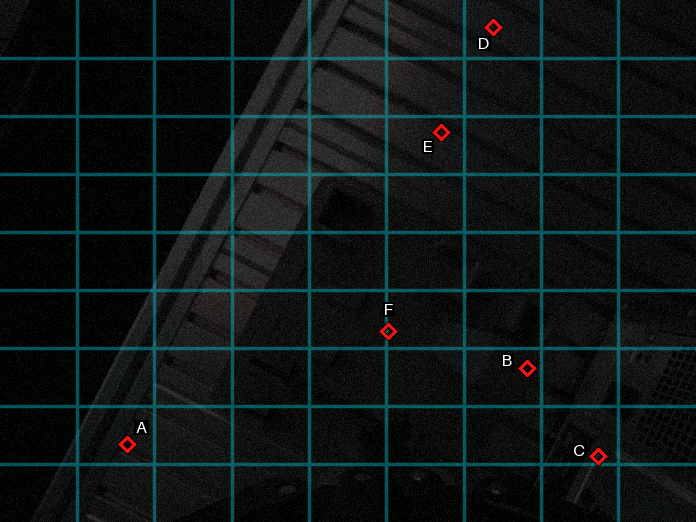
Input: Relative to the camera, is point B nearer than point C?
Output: Yes
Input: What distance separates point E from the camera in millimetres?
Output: 381mm
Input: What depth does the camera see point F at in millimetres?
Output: 364mm
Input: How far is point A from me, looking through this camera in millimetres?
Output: 368mm
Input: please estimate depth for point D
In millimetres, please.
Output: 385mm
